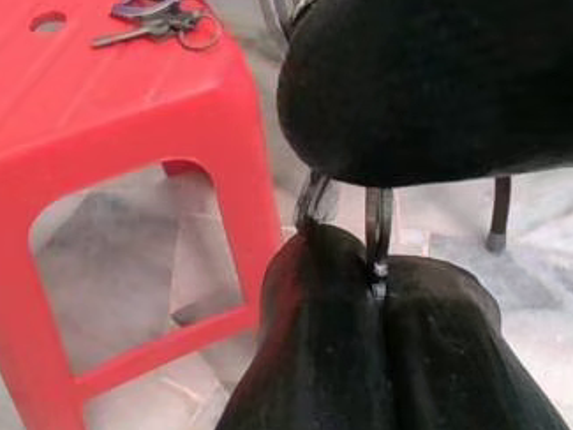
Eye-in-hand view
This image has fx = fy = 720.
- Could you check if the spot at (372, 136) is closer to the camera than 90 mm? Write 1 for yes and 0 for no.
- 1
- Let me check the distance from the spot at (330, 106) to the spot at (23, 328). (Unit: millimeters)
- approximately 642 mm
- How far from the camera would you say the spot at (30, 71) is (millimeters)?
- approximately 572 mm
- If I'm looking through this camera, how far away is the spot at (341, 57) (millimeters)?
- approximately 67 mm
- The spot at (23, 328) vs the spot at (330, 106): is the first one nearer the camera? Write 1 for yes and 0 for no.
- 0
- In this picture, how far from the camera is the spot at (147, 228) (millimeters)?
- approximately 1036 mm
